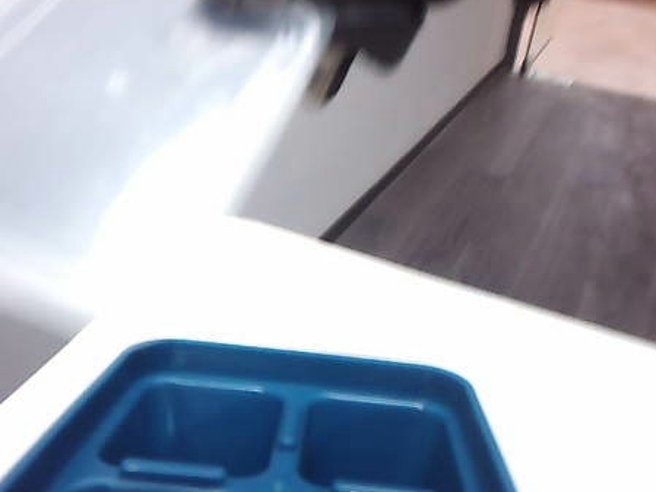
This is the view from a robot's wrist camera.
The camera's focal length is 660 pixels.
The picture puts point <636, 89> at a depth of 9.8ft.
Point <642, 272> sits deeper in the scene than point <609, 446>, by 4.6ft.
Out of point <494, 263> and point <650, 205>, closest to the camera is point <494, 263>.
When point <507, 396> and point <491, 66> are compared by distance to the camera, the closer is point <507, 396>.
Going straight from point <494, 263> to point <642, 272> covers 1.3ft.
